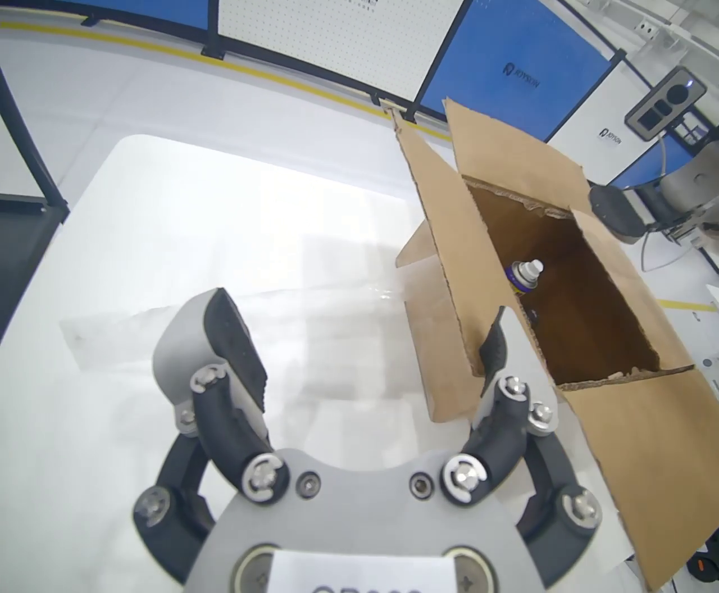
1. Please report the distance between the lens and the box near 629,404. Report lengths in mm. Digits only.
196
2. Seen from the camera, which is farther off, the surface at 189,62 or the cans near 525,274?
surface at 189,62
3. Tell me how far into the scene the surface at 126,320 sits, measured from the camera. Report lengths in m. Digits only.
0.248
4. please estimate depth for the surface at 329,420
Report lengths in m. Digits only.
0.273
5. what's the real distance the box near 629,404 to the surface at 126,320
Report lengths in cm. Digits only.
44.5
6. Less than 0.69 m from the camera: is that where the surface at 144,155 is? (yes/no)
yes
